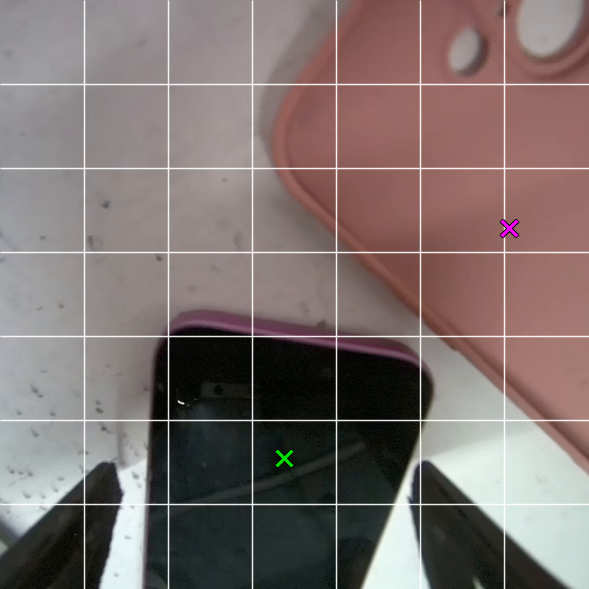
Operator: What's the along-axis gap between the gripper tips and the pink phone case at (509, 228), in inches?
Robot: 0.6 inches.
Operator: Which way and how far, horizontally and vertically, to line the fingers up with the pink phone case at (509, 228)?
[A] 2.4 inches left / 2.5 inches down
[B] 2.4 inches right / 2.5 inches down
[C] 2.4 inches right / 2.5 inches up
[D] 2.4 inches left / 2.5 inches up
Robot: [C] 2.4 inches right / 2.5 inches up
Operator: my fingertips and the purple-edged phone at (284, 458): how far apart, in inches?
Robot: 0.3 inches.
